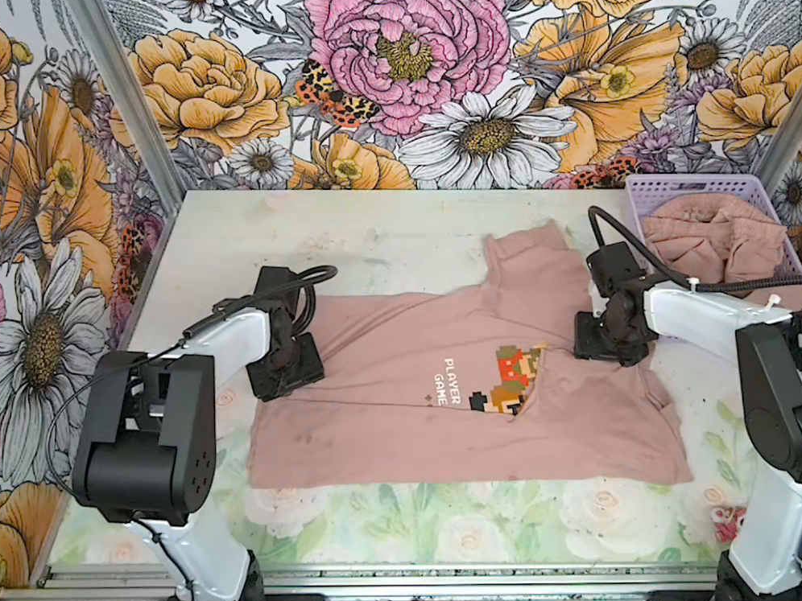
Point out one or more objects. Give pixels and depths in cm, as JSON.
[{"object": "pink garments in basket", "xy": [708, 236], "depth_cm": 107.4}, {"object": "lilac perforated plastic basket", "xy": [644, 190], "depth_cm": 118.0}]
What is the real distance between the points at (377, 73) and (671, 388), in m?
0.72
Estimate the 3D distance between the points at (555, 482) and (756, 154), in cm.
77.8
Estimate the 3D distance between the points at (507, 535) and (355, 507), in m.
0.21
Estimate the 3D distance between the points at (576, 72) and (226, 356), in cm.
76.4
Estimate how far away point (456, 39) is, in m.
1.02
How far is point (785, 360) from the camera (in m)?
0.53
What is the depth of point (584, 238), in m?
1.18
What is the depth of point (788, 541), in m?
0.60
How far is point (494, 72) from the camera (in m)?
1.06
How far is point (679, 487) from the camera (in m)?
0.87
